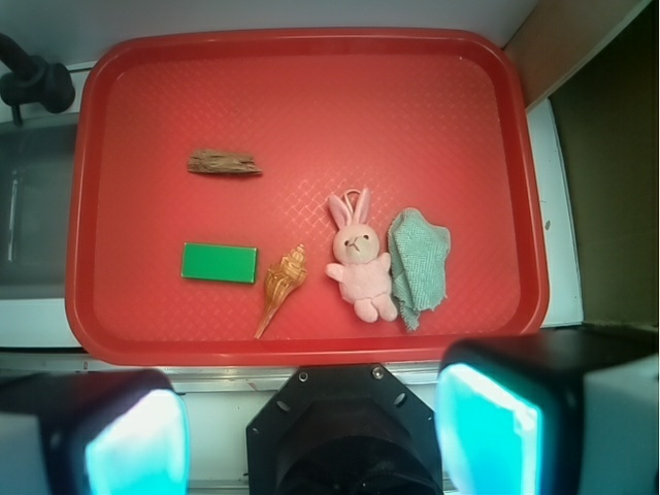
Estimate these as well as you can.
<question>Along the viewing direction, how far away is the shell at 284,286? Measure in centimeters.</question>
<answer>Depth: 26.1cm.</answer>
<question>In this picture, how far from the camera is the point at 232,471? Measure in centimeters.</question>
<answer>About 27.1cm.</answer>
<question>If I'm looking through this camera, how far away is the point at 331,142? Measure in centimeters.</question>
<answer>Maybe 30.3cm.</answer>
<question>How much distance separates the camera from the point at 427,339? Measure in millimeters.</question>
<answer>Somewhere near 284mm.</answer>
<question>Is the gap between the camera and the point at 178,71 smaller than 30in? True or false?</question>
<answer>true</answer>
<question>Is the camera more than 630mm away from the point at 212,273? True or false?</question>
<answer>false</answer>
